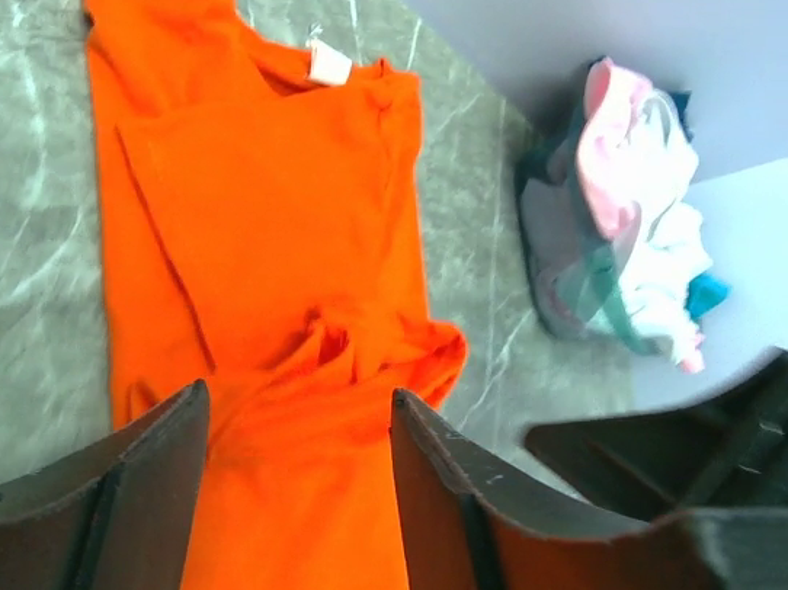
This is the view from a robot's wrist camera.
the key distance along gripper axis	Not in view
small pale label position in the image	(330, 67)
